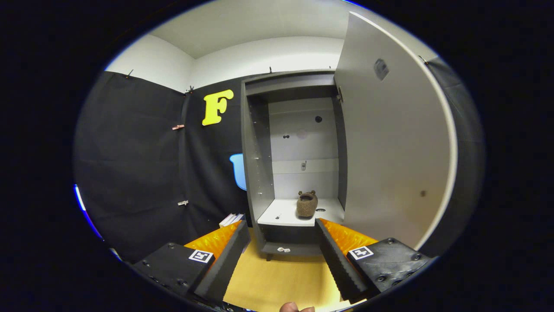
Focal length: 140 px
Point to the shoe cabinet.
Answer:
(255, 156)
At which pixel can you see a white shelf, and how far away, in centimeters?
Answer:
(281, 215), 54.1 cm
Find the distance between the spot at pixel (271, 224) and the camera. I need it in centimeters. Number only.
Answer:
48.3
